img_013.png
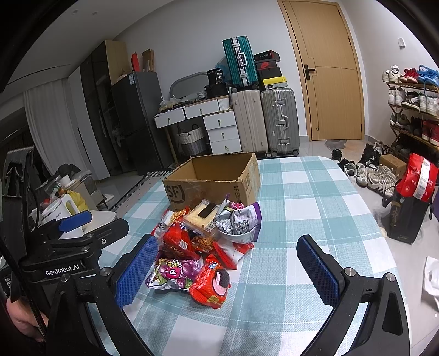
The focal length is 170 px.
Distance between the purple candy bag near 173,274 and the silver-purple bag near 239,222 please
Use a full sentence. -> The direct distance between the purple candy bag near 173,274 and the silver-purple bag near 239,222 works out to 6.0 inches.
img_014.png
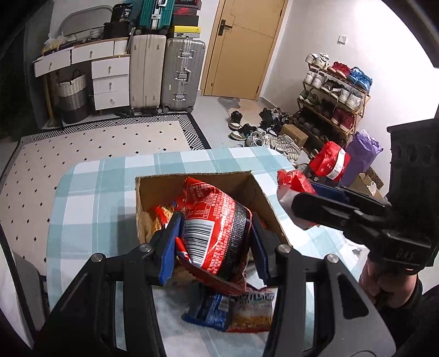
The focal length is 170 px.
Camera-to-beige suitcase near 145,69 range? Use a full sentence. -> From the lens, the beige suitcase near 145,69 is about 56.7 inches away.
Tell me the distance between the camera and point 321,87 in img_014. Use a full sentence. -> Point 321,87 in img_014 appears at a camera distance of 55.5 inches.
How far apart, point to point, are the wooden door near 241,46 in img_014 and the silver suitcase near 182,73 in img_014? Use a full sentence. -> The distance from the wooden door near 241,46 in img_014 to the silver suitcase near 182,73 in img_014 is 44.3 inches.
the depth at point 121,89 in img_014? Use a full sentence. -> Judging by eye, point 121,89 in img_014 is 57.6 inches from the camera.
